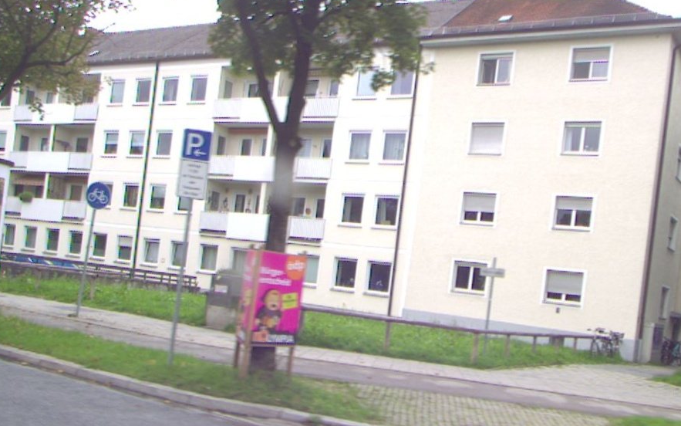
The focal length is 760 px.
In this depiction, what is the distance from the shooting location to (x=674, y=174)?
31024mm

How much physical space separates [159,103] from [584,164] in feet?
82.1

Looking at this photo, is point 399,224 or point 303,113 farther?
point 399,224

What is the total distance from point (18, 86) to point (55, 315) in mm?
4813

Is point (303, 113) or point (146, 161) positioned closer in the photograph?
point (303, 113)

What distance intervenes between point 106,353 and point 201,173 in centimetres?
322

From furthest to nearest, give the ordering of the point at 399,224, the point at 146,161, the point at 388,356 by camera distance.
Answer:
the point at 146,161 > the point at 399,224 > the point at 388,356

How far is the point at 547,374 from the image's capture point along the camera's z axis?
55.3 feet

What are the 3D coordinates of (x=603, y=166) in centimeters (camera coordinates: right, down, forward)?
(1042, -177, 2973)

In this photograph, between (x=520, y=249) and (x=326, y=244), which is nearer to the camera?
(x=520, y=249)

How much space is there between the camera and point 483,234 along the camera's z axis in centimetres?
3222

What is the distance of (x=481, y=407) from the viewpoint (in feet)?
37.0

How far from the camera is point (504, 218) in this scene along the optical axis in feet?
104

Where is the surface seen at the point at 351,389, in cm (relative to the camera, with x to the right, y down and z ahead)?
(17, 264, 1165)

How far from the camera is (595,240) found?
96.5ft

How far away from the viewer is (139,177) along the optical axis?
44995 mm

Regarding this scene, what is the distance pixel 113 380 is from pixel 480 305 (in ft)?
76.4

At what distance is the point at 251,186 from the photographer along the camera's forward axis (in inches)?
1645

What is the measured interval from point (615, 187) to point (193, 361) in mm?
22137

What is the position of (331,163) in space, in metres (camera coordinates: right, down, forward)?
(-0.38, -2.23, 37.29)

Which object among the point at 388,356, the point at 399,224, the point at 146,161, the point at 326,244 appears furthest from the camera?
the point at 146,161

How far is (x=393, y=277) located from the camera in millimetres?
34394

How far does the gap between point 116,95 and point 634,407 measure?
1589 inches
